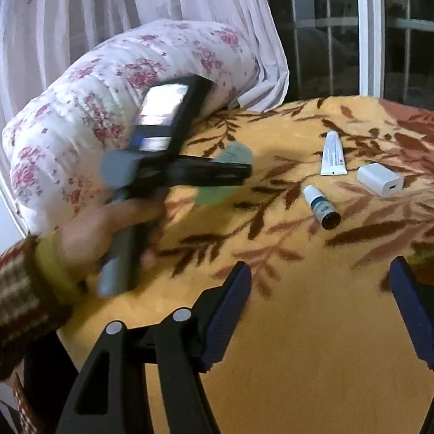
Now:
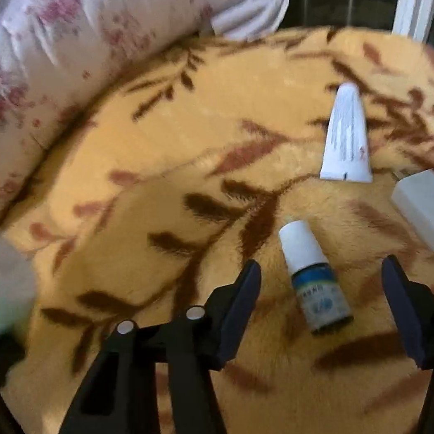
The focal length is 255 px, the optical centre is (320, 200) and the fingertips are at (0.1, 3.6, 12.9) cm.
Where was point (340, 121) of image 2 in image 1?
[328, 149]
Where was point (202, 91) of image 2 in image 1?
[244, 143]
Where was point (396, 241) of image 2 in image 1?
[360, 194]
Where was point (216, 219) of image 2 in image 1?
[271, 194]
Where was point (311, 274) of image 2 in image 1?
[318, 199]
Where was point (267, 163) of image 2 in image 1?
[293, 171]
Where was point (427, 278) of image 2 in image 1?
[378, 206]
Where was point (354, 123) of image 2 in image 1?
[336, 149]
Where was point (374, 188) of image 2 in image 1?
[348, 176]
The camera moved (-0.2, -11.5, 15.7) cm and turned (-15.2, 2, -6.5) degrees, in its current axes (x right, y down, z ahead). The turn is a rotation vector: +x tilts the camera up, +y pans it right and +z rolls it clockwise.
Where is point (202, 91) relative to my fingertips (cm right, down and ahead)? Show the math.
Match in image 1: (244, 143)
Lens distortion: too large to triangulate
Estimated depth ~ 25.6 cm
Right of the camera ~ -14.0 cm
Down from the camera ~ -12.9 cm
From the fingertips = (right, down, depth) - fingertips = (-14.0, -12.9, 25.6) - (0.1, 3.6, 12.9) = (-14.1, -16.5, 12.7) cm
If I closed now, would that point be between the fingertips? no
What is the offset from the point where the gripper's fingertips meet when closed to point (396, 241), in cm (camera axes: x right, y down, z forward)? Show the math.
Match in image 1: (360, 194)
Lens distortion: small
Without the rotation = (360, 194) rotated by (15.2, -2, 6.5) degrees = (357, 129)
Shift in y = 129 - 241 = -112 px
Pixels from centre = 129 - 200 = -71 px
Depth = (focal length * move down - pixels from centre * move ahead) / shift = (255 * (-11.5) - (-71) * 15.7) / (-112) = (-2932.5 - (-1114.7)) / (-112) = -1817.8 / (-112) = 16.2 cm
Right of the camera ~ 5.0 cm
Down from the camera ~ 2.7 cm
From the fingertips = (right, down, depth) - fingertips = (5.0, 2.7, 16.2) - (0.1, 3.6, 12.9) = (4.9, -0.9, 3.3) cm
If I closed now, would that point be between the fingertips? no
